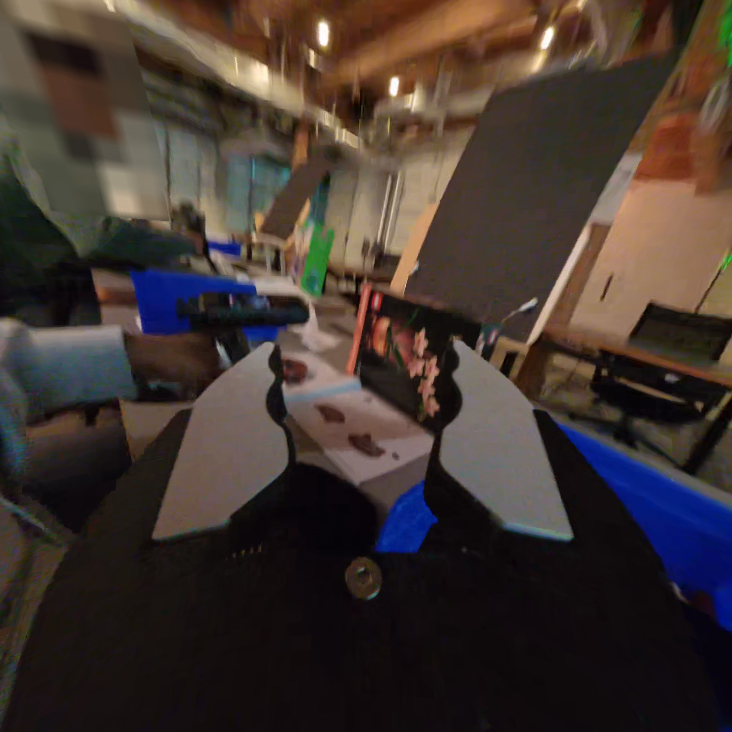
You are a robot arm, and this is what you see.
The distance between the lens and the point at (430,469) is 7.3 centimetres.
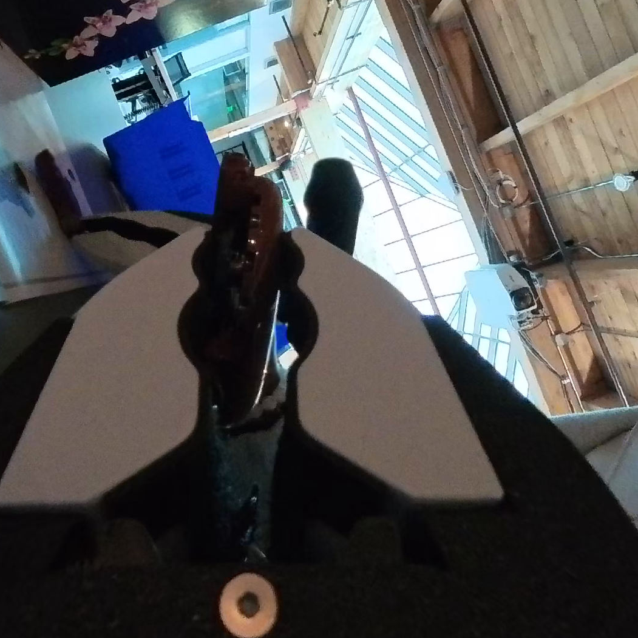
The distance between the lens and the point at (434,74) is 427.1 centimetres.
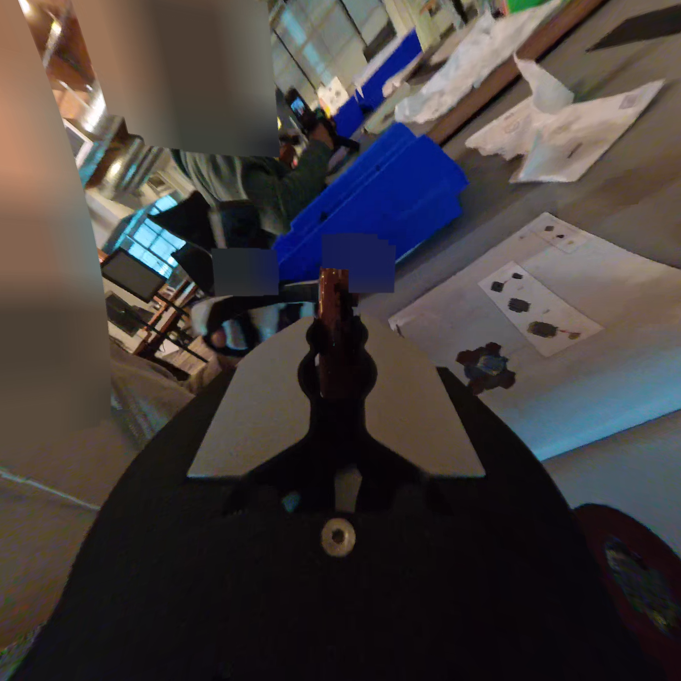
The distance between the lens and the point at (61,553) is 19.2 centimetres.
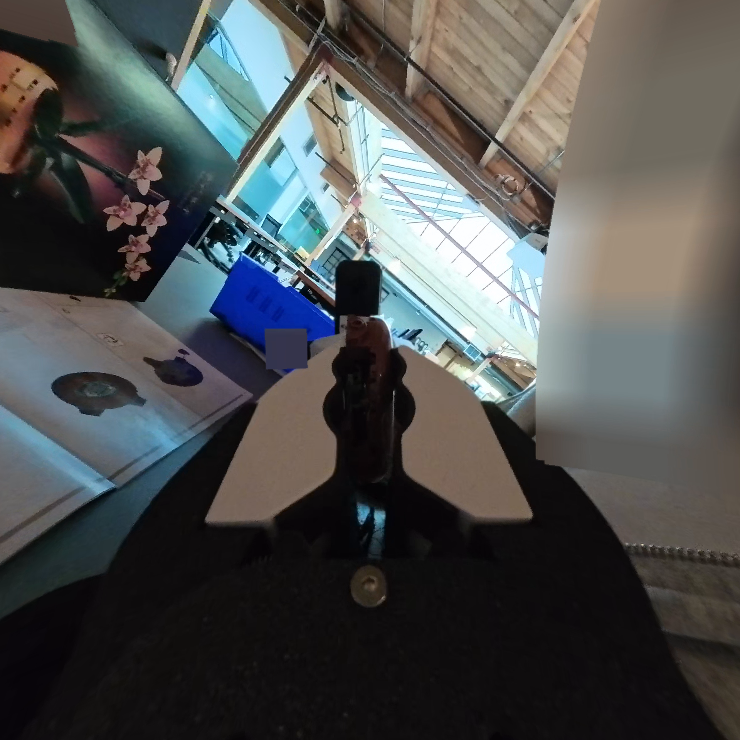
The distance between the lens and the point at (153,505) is 6.7 centimetres.
